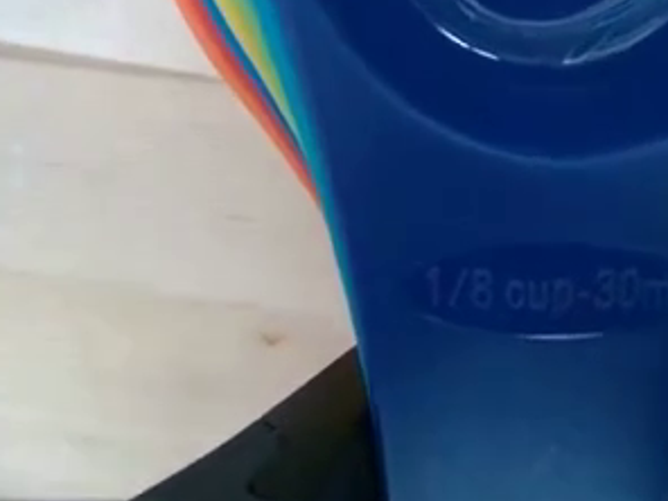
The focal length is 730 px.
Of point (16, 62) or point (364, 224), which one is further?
point (16, 62)

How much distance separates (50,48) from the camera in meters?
0.141

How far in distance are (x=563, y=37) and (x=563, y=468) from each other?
0.143 feet

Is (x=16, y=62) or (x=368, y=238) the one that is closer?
(x=368, y=238)

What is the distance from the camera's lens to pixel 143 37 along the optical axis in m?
0.138

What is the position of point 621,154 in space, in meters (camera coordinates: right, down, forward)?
(0.025, -0.008, 0.060)

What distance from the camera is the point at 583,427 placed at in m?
0.071

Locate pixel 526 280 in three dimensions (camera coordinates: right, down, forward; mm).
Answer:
(18, 3, 66)

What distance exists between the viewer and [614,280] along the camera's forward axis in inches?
2.53

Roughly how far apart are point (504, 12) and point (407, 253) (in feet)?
0.081

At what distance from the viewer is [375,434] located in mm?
79

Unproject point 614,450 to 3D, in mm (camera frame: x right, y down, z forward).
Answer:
(29, 21, 72)

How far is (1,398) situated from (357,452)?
114mm

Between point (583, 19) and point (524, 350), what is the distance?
3.2cm

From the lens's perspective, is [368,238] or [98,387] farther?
[98,387]

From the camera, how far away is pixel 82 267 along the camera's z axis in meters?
0.153

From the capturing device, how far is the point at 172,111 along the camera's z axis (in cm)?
14.1

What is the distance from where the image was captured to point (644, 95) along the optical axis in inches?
2.41

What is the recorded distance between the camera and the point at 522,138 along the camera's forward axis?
0.062 m

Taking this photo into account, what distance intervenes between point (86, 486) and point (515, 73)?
14.0cm

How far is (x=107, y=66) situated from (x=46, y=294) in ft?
0.156
